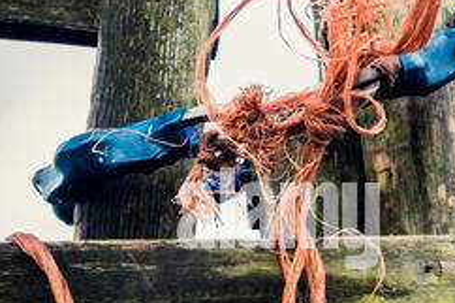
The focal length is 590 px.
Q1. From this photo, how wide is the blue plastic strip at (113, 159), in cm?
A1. approx. 4.6 cm

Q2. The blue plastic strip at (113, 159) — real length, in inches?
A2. approx. 6.2 in

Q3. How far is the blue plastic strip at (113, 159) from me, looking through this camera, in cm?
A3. approx. 55.0 cm

